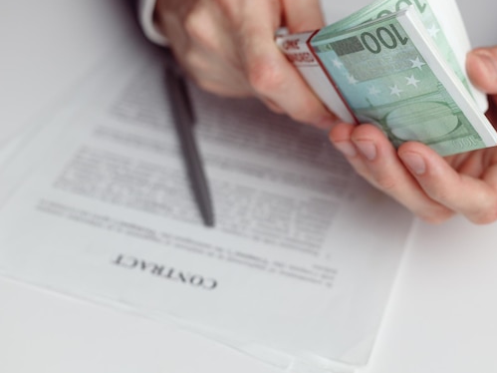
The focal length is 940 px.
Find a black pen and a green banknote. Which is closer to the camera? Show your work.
Black pen: pixel (189, 144), depth: about 66.3 cm
Green banknote: pixel (403, 84), depth: about 53.0 cm
Depths: 53.0 < 66.3
Closer to the camera: green banknote
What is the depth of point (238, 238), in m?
0.60
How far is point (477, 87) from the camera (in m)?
0.57
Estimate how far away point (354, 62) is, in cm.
53.5
